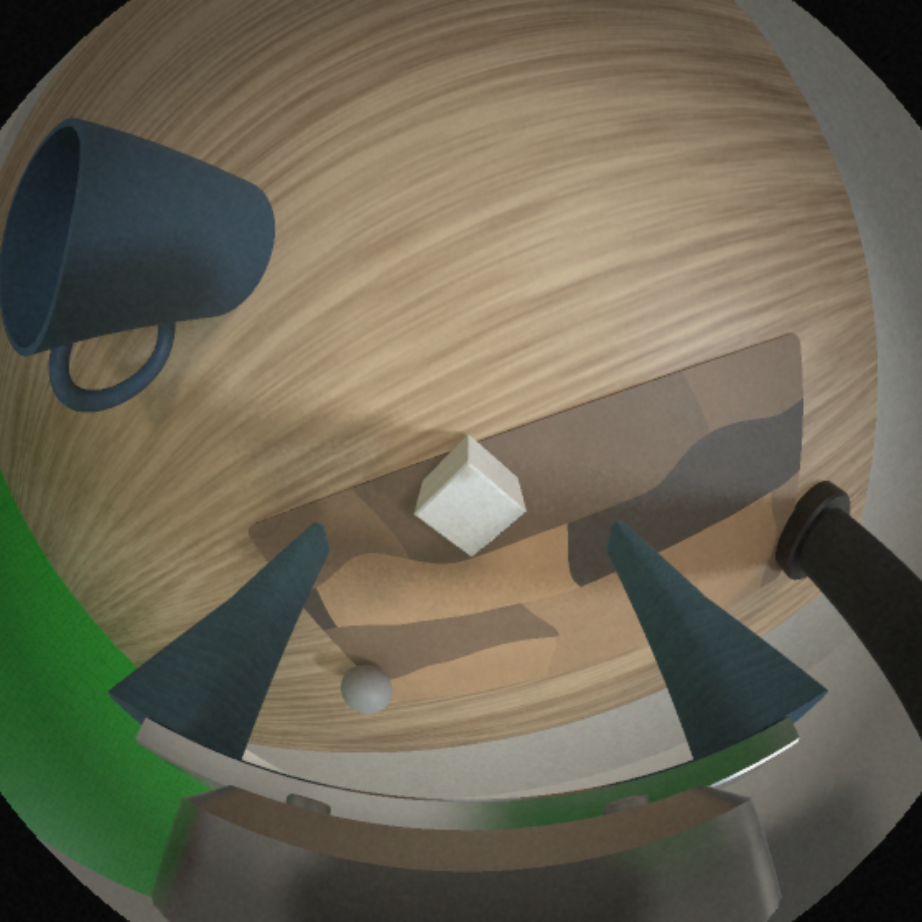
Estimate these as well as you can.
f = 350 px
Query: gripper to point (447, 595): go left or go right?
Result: Left
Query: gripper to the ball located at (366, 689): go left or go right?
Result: Left
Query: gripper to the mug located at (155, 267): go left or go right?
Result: Left
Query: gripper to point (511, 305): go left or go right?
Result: Right
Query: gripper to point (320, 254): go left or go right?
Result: Left
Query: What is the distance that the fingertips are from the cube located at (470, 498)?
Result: Approximately 0.048 metres
